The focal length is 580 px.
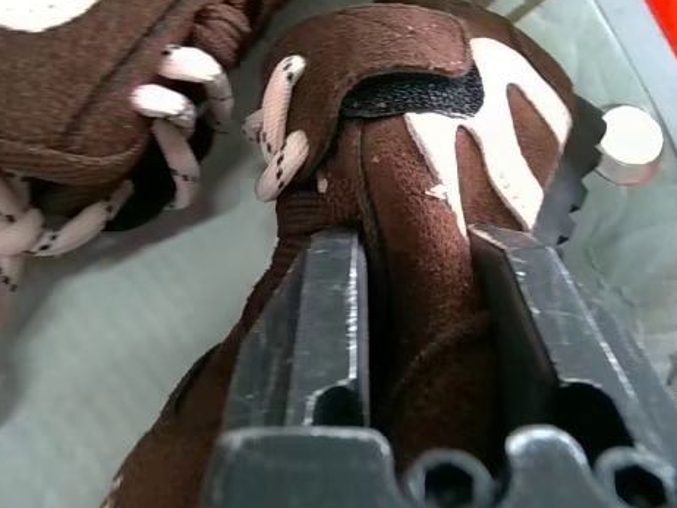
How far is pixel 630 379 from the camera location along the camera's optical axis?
0.063 metres

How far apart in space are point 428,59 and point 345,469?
0.248 feet

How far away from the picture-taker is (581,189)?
0.399ft

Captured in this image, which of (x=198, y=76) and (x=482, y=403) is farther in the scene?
(x=198, y=76)

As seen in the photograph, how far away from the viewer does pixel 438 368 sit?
0.260 feet

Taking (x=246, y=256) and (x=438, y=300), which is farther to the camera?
(x=246, y=256)

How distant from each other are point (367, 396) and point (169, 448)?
0.032 meters

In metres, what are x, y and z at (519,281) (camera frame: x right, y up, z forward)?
(0.025, -0.004, 0.078)

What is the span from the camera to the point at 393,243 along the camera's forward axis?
92mm

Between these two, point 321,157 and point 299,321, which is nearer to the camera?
point 299,321

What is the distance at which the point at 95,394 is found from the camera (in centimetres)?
12.2

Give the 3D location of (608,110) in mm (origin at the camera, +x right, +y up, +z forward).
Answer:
(67, 35, 137)

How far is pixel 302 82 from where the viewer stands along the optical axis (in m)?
0.104

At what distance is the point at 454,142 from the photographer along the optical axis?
0.336 feet

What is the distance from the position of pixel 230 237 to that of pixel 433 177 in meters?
0.062

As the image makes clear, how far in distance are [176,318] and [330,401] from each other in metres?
0.077

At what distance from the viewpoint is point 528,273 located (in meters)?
0.081

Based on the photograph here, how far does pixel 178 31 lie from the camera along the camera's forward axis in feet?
0.377

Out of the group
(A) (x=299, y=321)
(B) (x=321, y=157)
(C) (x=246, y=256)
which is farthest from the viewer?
(C) (x=246, y=256)

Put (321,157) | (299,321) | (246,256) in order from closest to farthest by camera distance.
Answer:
1. (299,321)
2. (321,157)
3. (246,256)

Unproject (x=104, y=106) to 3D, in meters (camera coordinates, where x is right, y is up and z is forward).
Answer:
(-0.043, 0.028, 0.108)

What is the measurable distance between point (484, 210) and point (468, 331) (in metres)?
0.030

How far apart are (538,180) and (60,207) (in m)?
0.095
